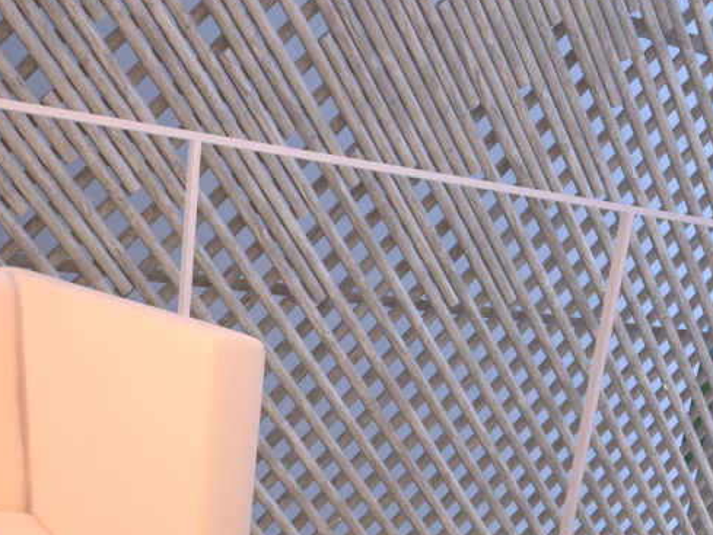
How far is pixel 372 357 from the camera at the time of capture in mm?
3381

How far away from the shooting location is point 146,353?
596mm

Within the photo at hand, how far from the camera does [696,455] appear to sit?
13.4 ft

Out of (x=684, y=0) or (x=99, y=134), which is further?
(x=684, y=0)

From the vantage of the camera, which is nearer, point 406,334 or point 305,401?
point 305,401

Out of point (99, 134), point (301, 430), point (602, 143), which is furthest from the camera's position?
point (301, 430)

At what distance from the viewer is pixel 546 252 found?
504 cm

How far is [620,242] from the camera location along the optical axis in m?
1.64

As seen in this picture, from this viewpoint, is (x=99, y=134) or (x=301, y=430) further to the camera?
(x=301, y=430)

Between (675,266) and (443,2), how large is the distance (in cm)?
114

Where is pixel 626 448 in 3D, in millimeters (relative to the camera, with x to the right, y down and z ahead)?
(854, 537, 3903)

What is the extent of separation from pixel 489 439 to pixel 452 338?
321 millimetres

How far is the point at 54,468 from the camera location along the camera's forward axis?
759 mm

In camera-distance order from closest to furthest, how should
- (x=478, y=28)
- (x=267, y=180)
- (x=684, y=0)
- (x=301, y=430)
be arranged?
(x=267, y=180) < (x=478, y=28) < (x=301, y=430) < (x=684, y=0)

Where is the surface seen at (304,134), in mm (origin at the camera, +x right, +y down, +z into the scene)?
(-128, -290, 3237)

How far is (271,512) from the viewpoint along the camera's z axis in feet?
10.6

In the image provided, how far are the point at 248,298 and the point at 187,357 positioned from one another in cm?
271

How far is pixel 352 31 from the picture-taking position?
3290mm

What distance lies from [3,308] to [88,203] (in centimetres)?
215

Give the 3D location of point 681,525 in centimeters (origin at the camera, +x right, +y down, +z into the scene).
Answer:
(111, 82, 410)

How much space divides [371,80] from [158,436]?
2797 millimetres

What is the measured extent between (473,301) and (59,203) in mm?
1185

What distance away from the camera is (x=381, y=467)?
341cm
